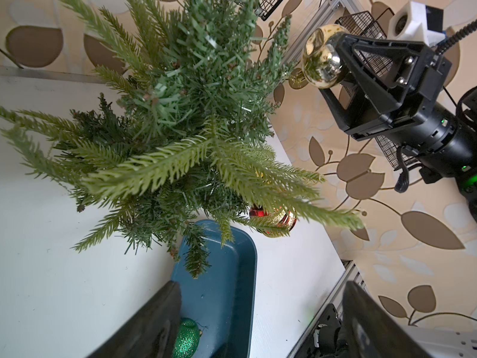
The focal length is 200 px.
how about the shiny gold ball at column 325, row 71, up or down from the gripper axis in the gripper cam? up
Compute the lateral displacement of the glittery green ball at column 190, row 333 from the center of the fingertips. 11.5 cm left
In the wrist camera's image, what's the vertical gap between the glittery green ball at column 190, row 333 and the gripper's pointing direction? 26.3 cm down
How far past the fingertips, in the pointing direction, is the glittery green ball at column 190, row 333? about 11.7 cm
Looking at the image, is the shiny gold ball at column 325, row 71 situated on the gripper's left or right? right
if the hand moves 40 cm straight ahead, does it still fall short of the shiny gold ball at column 325, row 71
Write 1 for yes and 0 for no. 0
